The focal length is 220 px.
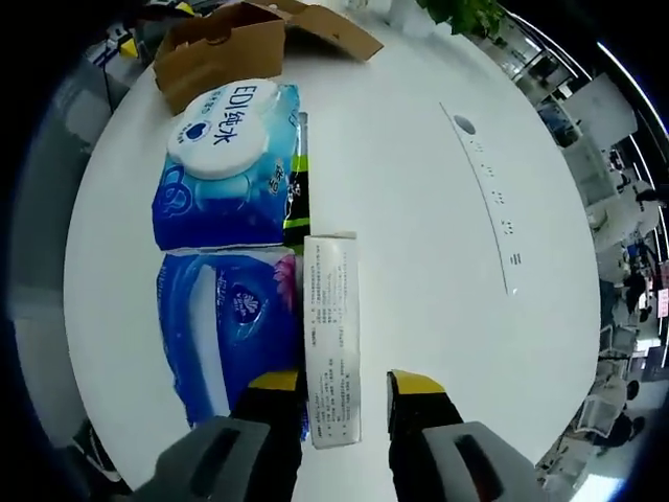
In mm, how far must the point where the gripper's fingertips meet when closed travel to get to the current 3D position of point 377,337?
45

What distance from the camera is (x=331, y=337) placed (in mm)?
104

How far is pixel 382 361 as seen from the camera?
6.63 inches

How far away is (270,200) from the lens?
0.127m

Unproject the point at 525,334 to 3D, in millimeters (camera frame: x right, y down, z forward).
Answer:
(237, 86, 212)

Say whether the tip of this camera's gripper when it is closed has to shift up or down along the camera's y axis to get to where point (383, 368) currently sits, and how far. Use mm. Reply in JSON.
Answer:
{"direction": "down", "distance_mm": 26}

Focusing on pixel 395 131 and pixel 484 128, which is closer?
pixel 395 131

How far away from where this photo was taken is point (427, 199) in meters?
0.203

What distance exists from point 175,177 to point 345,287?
12.3cm

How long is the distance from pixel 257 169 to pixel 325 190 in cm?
7.9

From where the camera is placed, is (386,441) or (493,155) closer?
(386,441)

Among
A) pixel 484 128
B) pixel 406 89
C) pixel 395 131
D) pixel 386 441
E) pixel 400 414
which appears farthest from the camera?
pixel 484 128

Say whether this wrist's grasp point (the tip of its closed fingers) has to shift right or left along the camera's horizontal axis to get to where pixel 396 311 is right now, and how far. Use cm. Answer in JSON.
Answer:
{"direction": "right", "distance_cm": 3.1}

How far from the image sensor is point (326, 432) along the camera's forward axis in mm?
95

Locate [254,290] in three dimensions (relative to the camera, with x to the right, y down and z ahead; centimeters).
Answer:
(-4.6, 1.1, 10.5)

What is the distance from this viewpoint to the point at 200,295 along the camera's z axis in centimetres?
9.3

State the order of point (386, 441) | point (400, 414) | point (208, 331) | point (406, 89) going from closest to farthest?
1. point (400, 414)
2. point (208, 331)
3. point (386, 441)
4. point (406, 89)

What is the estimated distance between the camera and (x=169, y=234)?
0.359ft

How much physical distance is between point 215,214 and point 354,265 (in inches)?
3.34

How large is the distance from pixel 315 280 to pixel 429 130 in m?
0.248

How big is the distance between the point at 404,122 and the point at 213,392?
1.002 ft

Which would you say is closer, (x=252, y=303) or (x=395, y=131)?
(x=252, y=303)

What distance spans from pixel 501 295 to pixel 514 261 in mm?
56

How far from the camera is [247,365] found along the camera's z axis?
0.094 meters

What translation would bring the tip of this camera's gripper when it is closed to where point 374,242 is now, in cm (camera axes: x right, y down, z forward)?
(1.3, -7.8, 5.5)

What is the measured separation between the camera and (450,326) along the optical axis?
187 millimetres

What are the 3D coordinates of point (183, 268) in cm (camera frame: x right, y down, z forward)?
(-8.6, -0.1, 9.4)
